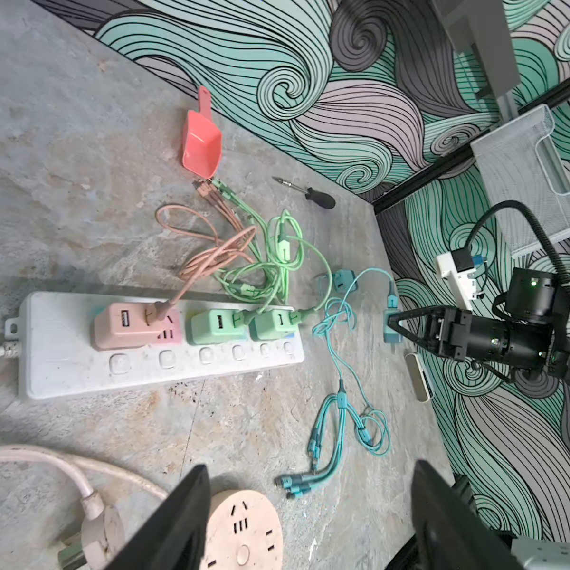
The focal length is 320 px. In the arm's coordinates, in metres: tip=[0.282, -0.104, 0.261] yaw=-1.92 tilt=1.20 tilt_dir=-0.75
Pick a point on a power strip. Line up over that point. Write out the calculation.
Power strip: at (61, 365)
Spot straight below the gripper: (80, 501)
Error right in the image ≈ -0.043 m
Error up in the image ≈ 0.082 m
Image right, in the arm's axes = (cos(yaw), sin(yaw)) = (cos(-1.92), sin(-1.92)) = (-0.342, -0.940)
Image up, in the arm's axes = (-sin(yaw), cos(yaw)) = (0.940, -0.342)
Move = error right · image right + error up · image up = -0.043 · (-0.342, -0.940) + 0.082 · (0.940, -0.342) = (0.092, 0.012) m
New position = tip + move = (0.282, -0.104) + (0.092, 0.012) = (0.374, -0.092) m
Length of the move = √(0.092² + 0.012²) = 0.093 m
Lined up before moving (within 0.02 m)? 0.093 ≥ 0.02, so no
